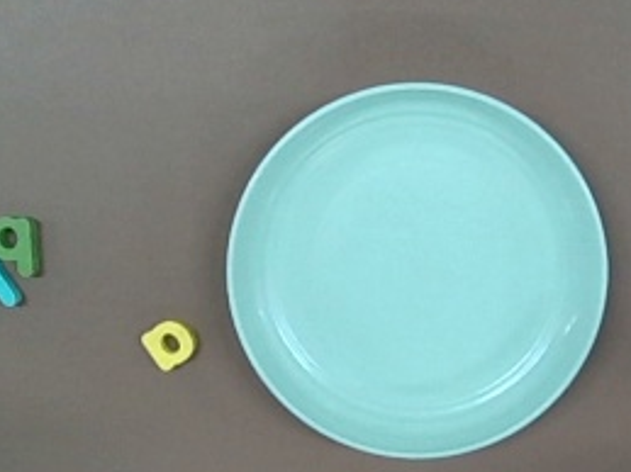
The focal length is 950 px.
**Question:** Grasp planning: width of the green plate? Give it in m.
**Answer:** 0.200 m

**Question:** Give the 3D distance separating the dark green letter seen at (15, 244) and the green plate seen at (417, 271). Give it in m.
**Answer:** 0.219 m

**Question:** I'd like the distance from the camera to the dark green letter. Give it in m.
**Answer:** 0.510 m

